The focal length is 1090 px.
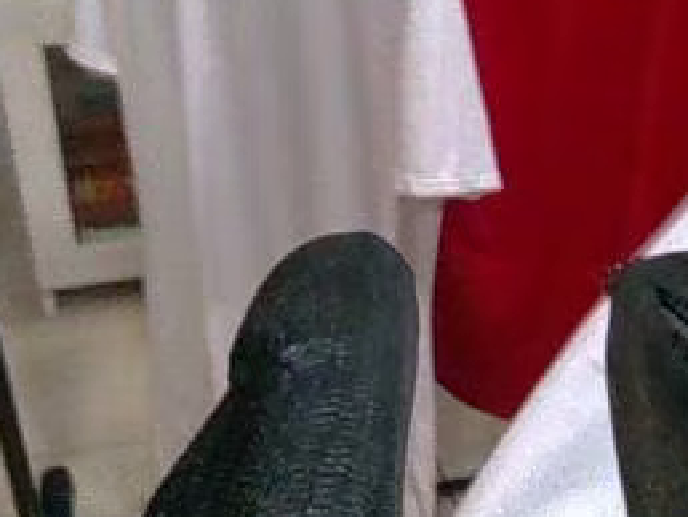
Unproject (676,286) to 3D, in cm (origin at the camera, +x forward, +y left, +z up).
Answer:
(8.5, -2.6, -0.2)

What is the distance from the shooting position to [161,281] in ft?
3.24

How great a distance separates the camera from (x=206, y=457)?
0.07m

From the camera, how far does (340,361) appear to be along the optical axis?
0.08 m

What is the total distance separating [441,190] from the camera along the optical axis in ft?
2.42

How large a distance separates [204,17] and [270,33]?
66 millimetres

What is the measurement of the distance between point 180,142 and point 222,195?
5.6cm

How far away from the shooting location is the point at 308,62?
79.5cm

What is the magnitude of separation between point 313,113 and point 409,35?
0.415ft

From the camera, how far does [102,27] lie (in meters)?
0.90

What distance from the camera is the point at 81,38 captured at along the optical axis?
2.993 ft

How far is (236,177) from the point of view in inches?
35.21

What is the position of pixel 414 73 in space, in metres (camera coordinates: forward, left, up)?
(0.716, -0.047, 0.123)

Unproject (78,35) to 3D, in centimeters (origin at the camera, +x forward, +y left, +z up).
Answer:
(91.3, 22.0, 18.6)

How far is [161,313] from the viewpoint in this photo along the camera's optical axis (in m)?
1.01
